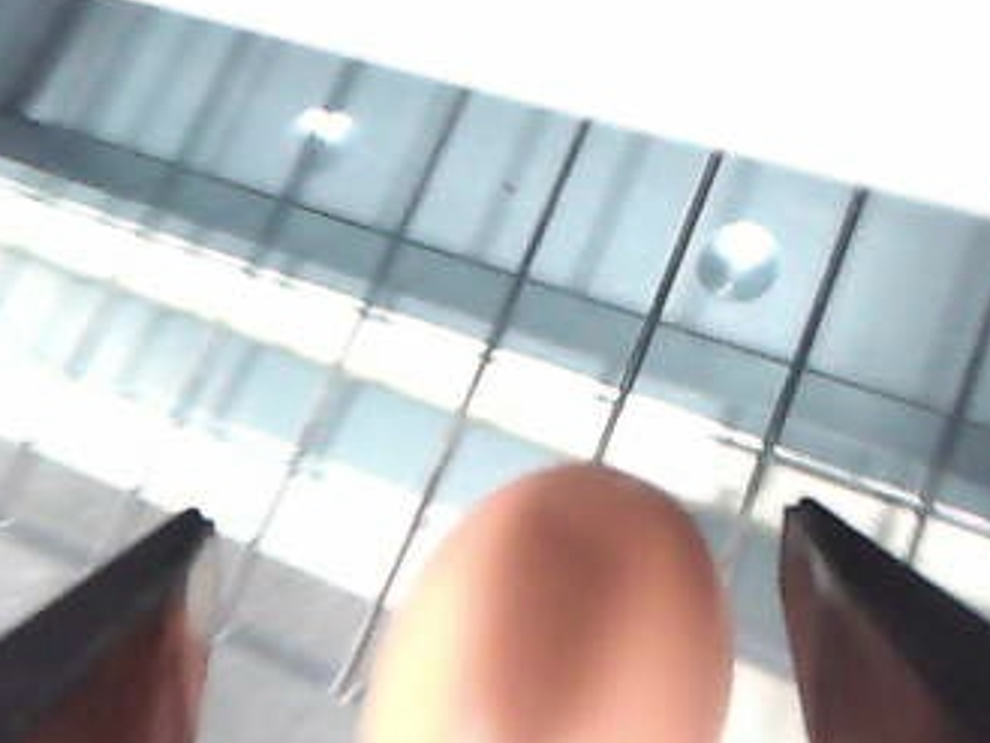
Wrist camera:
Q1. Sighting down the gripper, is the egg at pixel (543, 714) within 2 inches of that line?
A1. yes

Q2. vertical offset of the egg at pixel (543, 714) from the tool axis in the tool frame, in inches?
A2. 1.2 inches down

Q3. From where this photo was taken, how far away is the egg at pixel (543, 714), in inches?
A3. 5.7 inches

